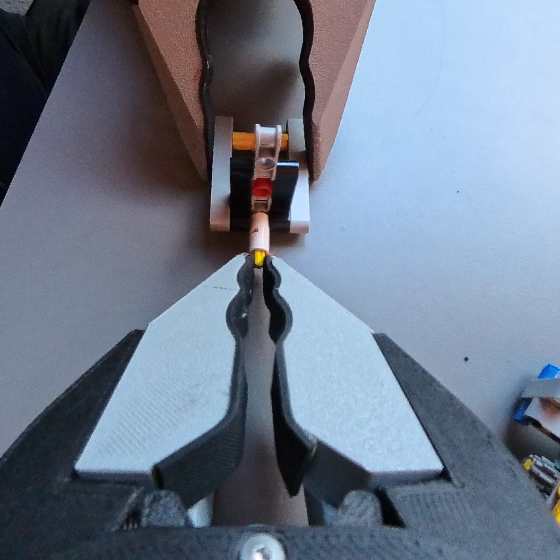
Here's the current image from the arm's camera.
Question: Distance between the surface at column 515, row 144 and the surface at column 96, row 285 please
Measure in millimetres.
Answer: 192 millimetres.

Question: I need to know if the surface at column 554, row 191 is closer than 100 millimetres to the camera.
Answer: No.

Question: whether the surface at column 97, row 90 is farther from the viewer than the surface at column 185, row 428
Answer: Yes.

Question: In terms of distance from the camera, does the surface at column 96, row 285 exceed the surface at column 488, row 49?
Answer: No.

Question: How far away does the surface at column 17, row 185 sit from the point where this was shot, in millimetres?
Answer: 171 millimetres.

